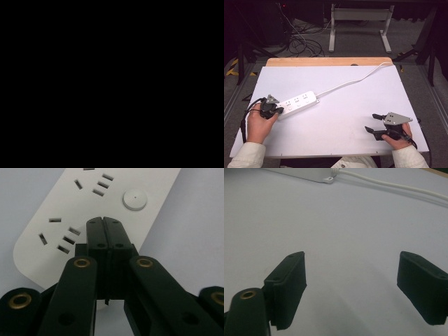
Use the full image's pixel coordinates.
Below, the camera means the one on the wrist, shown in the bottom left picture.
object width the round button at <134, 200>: 0.6 inches
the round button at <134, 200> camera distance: 4.5 inches
